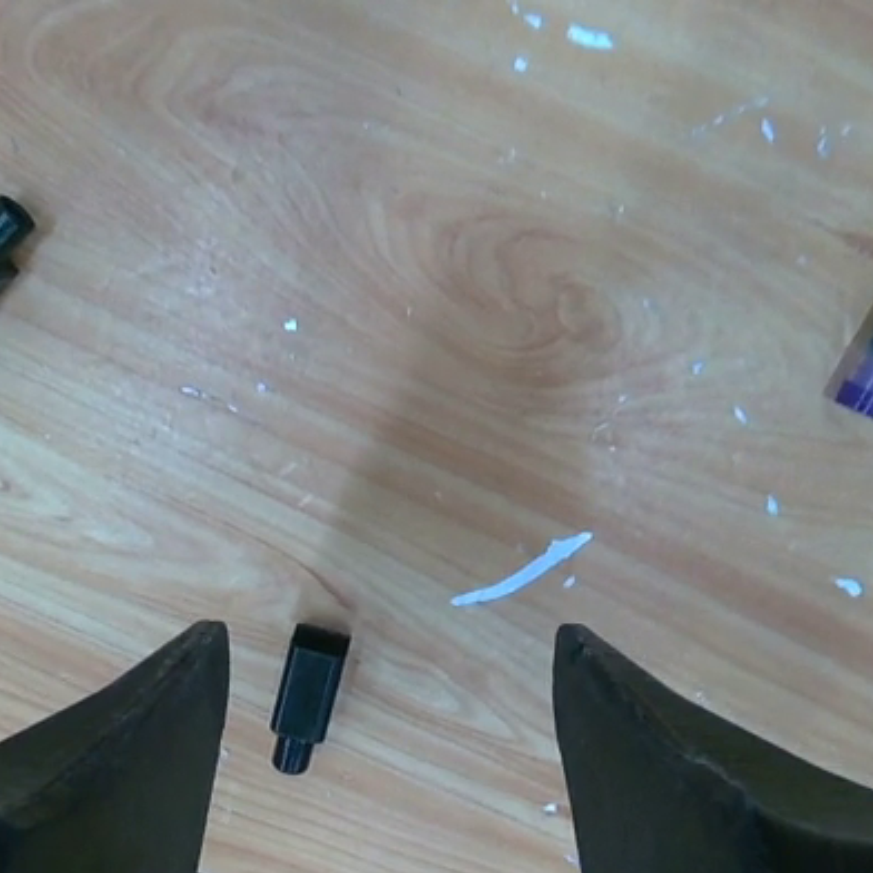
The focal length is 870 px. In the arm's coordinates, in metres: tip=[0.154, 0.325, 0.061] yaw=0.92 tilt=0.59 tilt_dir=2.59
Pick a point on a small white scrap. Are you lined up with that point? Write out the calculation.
Small white scrap: at (564, 546)
Going straight down, the gripper lands at: (381, 558)
Gap right in the image: about 0.040 m
Gap up in the image: about 0.003 m
Image right, in the arm's axes = (cos(yaw), sin(yaw)) = (cos(0.92), sin(0.92)) = (0.606, 0.796)
Image up, in the arm's axes = (-sin(yaw), cos(yaw)) = (-0.796, 0.606)
Move = gap right * image right + gap up * image up = 0.040 * (0.606, 0.796) + 0.003 * (-0.796, 0.606) = (0.022, 0.034) m
Target = tip + move = (0.154, 0.325) + (0.022, 0.034) = (0.176, 0.359) m
Length of the move = sqrt(0.022^2 + 0.034^2) = 0.040 m
Lined up (within 0.02 m)? 0.040 >= 0.02, so no
